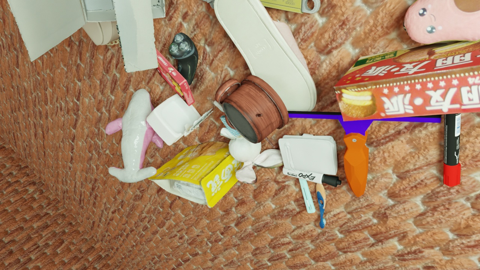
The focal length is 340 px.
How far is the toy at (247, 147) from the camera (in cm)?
77.2
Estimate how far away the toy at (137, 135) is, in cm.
95.6
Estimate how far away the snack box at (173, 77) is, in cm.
80.6
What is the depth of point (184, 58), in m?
0.742
